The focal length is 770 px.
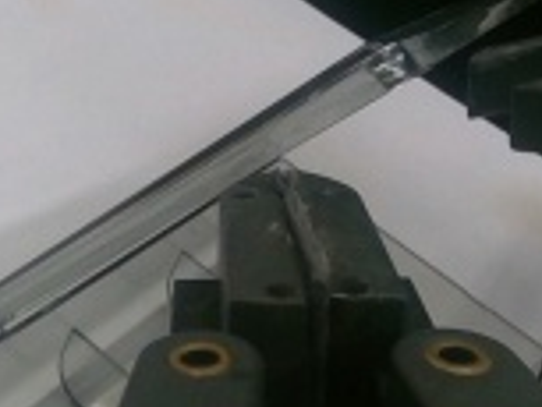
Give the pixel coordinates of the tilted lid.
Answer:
(161, 217)

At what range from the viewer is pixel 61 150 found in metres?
0.319

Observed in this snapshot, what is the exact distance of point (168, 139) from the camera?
14.34 inches

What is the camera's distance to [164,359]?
0.074 meters

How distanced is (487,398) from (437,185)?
39.7 centimetres

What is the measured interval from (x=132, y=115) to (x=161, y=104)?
24mm

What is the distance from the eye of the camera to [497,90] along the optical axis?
27.9 centimetres

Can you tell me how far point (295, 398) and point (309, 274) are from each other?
14mm

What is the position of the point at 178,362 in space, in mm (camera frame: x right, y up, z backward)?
(-9, -15, -74)

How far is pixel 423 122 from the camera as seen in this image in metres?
0.525

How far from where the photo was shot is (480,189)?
482mm

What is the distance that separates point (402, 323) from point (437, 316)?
0.211m

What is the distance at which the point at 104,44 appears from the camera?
0.408 metres

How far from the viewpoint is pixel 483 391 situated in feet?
0.232

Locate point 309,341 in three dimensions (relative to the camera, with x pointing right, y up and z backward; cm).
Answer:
(0.4, -1.5, -8.4)
